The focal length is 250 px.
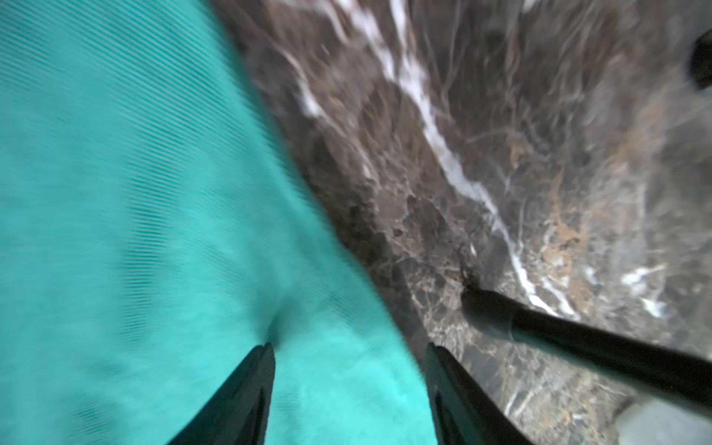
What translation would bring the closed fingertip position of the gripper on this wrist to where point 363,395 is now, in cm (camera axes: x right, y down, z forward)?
(0.6, 3.3, 2.9)

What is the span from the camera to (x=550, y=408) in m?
0.15

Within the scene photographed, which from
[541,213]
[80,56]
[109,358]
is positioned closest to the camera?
[80,56]

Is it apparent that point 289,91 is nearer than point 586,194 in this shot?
Yes

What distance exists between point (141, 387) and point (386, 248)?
0.367 ft

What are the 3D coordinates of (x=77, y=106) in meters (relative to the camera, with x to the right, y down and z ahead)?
(-0.083, -0.032, 0.076)

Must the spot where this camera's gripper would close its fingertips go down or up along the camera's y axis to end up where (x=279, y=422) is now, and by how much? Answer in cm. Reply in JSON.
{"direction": "down", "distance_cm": 4.0}

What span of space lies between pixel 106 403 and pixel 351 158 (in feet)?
0.43

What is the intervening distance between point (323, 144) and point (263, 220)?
1.41 inches

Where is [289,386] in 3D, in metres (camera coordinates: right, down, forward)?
(-0.028, 0.073, 0.114)

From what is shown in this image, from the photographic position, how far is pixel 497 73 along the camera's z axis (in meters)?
0.10

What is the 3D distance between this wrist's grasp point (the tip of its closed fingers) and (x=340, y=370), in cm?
2.9

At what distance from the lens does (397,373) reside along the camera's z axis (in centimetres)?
12.6

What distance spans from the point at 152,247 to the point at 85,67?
0.180 ft

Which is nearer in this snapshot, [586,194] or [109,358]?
[109,358]

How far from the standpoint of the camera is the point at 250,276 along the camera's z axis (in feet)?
0.32

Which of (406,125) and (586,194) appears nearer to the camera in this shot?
(406,125)

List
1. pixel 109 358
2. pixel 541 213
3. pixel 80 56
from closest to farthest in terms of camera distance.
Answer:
pixel 80 56, pixel 109 358, pixel 541 213

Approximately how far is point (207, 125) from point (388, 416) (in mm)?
152

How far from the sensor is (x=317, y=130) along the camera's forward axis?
0.10m

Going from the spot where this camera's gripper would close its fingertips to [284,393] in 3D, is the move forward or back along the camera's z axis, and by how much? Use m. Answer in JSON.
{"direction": "forward", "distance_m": 0.019}

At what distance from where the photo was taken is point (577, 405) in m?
0.16

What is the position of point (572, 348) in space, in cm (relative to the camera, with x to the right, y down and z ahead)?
(7.2, 4.0, 8.1)

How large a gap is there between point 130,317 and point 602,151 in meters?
0.21

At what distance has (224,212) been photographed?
9.1 cm

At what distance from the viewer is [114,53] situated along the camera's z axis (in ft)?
0.25

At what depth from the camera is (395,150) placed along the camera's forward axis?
10.1 cm
